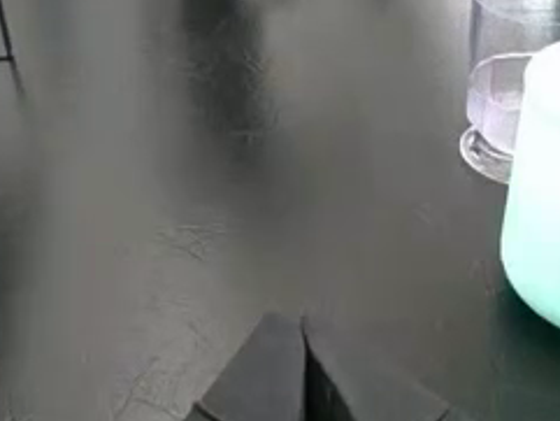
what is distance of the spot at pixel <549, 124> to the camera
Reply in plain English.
25.0 centimeters or so.
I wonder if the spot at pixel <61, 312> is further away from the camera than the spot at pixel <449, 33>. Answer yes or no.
no
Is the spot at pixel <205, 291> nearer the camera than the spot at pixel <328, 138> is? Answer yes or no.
yes
